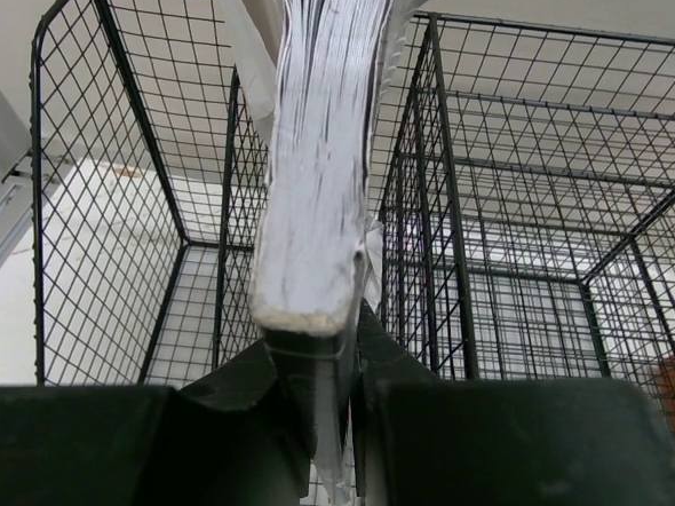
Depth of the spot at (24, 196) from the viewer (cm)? I'd estimate 47.6 centimetres.
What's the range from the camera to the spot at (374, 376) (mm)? 80 millimetres, roughly.
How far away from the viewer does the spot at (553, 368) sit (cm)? The depth is 39.1 centimetres.
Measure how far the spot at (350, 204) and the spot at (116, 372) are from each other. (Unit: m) Around 0.367 metres.
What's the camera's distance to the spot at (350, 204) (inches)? The depth is 2.5 inches.
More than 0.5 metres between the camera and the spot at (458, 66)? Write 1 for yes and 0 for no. 0
